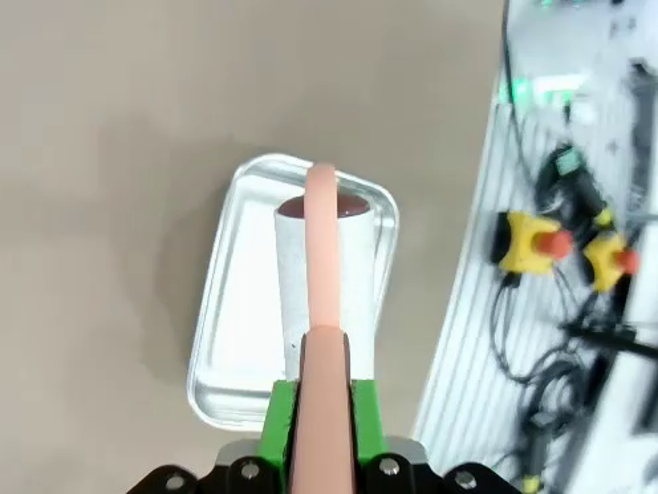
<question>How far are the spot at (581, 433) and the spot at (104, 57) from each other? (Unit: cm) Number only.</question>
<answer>96.5</answer>
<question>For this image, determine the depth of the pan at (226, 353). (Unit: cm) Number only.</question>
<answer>35.6</answer>
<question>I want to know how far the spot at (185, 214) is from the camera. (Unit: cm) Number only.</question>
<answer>33.1</answer>
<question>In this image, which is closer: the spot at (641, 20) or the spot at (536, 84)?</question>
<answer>spot at (641, 20)</answer>
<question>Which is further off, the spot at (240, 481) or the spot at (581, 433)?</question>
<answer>spot at (581, 433)</answer>
